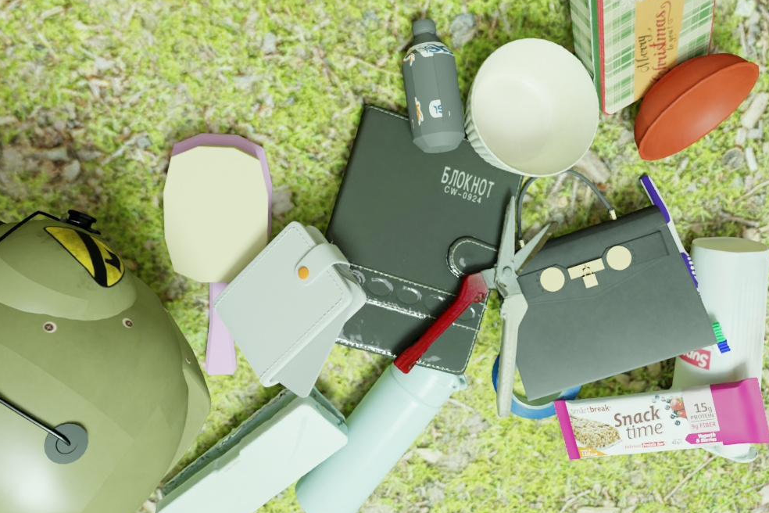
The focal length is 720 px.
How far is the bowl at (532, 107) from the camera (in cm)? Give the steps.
Edges: (532, 38), (532, 177)
Real size ≈ 12.0 cm
Size in the image = 177 − 38 = 139 px
Depth = focal length × real size / size in the image = 720 × 12.0 / 139 = 62.2 cm
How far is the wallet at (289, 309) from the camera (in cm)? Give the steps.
Edges: (346, 258), (247, 361)
Real size ≈ 11.6 cm
Size in the image = √((346 − 247)² + (361 − 258)²) = 143 px
Depth = focal length × real size / size in the image = 720 × 11.6 / 143 = 58.4 cm
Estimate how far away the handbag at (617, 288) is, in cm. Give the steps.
Edges: (514, 365), (700, 295)
Real size ≈ 18.8 cm
Size in the image = √((700 − 514)² + (365 − 295)²) = 199 px
Depth = focal length × real size / size in the image = 720 × 18.8 / 199 = 68.0 cm
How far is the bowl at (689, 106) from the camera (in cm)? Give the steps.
Edges: (640, 156), (755, 64)
Real size ≈ 13.3 cm
Size in the image = √((755 − 640)² + (156 − 64)²) = 147 px
Depth = focal length × real size / size in the image = 720 × 13.3 / 147 = 65.1 cm
